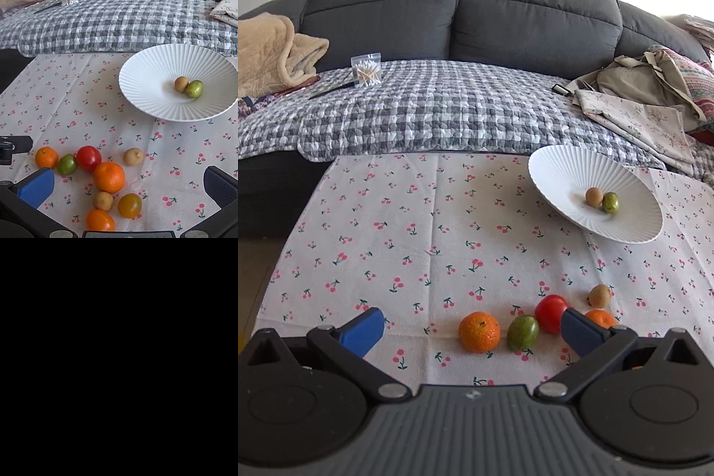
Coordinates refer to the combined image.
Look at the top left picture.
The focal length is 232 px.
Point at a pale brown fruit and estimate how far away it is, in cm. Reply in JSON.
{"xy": [133, 156], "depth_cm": 31.8}
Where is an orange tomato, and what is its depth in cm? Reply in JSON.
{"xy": [100, 220], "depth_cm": 25.3}
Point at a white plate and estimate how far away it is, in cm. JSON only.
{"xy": [154, 72], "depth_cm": 44.6}
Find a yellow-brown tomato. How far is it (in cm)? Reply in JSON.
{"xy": [129, 205], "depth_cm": 26.6}
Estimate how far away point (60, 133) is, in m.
0.40
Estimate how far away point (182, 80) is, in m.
0.41
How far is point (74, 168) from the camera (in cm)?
32.9
